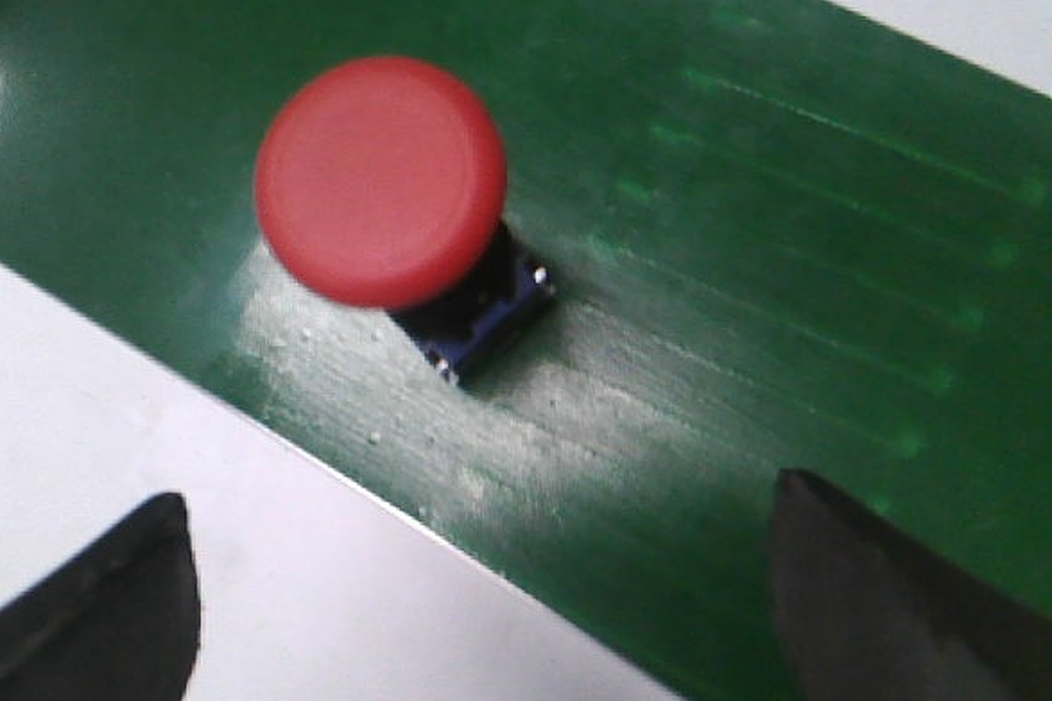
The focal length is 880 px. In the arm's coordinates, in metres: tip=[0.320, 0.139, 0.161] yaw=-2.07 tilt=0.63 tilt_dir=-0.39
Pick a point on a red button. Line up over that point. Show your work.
Red button: at (380, 169)
Going straight down, the gripper lands at: (521, 552)
Error right in the image ~ -0.014 m
Error up in the image ~ 0.051 m
Image right, in the arm's axes = (cos(yaw), sin(yaw)) = (cos(-2.07), sin(-2.07)) = (-0.479, -0.878)
Image up, in the arm's axes = (-sin(yaw), cos(yaw)) = (0.878, -0.479)
Move = error right * image right + error up * image up = -0.014 * (-0.479, -0.878) + 0.051 * (0.878, -0.479) = (0.051, -0.012) m
New position = tip + move = (0.320, 0.139) + (0.051, -0.012) = (0.371, 0.127) m
Length of the move = sqrt(0.051**2 + (-0.012)**2) = 0.052 m
Lined up to begin with (within 0.02 m)? 0.052 >= 0.02, so no
